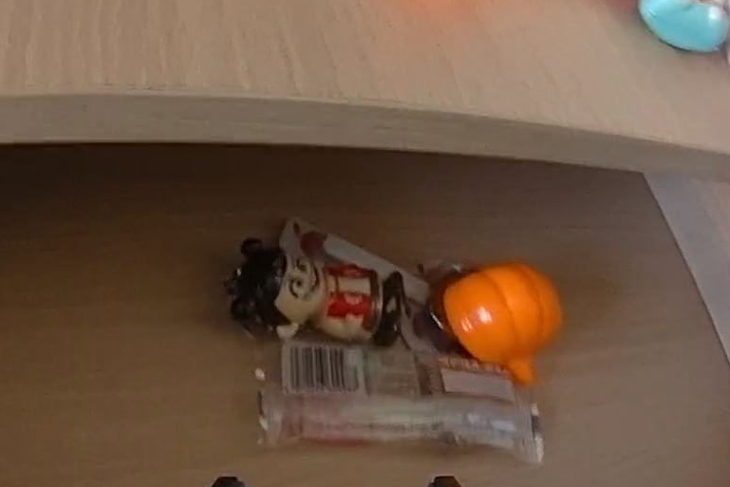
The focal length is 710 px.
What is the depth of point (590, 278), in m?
0.350
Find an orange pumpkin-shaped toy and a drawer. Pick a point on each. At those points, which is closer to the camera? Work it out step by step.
Orange pumpkin-shaped toy: at (503, 313), depth ≈ 27.8 cm
Drawer: at (24, 351), depth ≈ 25.0 cm
Compare the depths: 25.0 < 27.8
Closer: drawer
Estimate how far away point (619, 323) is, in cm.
34.2
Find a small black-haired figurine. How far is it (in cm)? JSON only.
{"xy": [276, 291], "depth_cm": 27.2}
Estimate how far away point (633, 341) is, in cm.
34.0
